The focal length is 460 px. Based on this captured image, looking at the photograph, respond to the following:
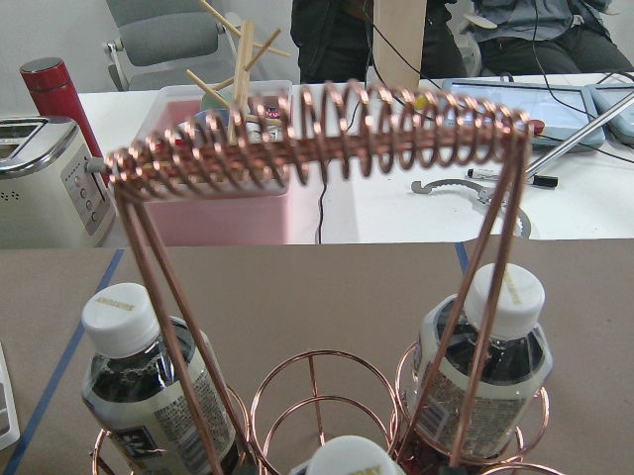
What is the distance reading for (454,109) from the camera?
0.301 feet

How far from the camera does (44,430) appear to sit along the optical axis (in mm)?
385

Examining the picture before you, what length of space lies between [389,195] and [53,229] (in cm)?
50.4

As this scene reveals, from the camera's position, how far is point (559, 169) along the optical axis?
2.647 feet

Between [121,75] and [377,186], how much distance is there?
1.64 meters

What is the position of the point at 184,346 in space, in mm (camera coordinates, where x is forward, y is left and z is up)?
(223, 64, -52)

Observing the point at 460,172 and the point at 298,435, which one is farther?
the point at 460,172

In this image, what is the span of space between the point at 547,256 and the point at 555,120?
1.582 feet

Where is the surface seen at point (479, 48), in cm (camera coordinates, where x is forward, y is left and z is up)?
(188.9, -66.6, 78.6)

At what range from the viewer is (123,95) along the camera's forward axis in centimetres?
112.1

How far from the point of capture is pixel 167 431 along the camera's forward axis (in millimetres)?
215

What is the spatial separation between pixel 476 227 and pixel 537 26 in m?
1.40

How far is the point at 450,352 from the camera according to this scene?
8.60 inches

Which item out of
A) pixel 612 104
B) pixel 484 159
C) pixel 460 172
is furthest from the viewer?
pixel 612 104

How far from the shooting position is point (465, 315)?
22.2cm

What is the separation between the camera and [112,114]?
104.5cm

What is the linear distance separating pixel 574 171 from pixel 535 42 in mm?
1153

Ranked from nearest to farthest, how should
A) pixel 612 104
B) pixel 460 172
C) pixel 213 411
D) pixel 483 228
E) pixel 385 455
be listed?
pixel 483 228
pixel 385 455
pixel 213 411
pixel 460 172
pixel 612 104

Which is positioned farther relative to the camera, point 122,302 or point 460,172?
point 460,172

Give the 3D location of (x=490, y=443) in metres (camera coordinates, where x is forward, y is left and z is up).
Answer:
(0.241, -0.091, -0.107)

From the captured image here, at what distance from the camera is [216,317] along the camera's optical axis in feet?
1.54

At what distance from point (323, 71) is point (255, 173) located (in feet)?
4.21

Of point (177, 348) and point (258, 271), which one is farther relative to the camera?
point (258, 271)
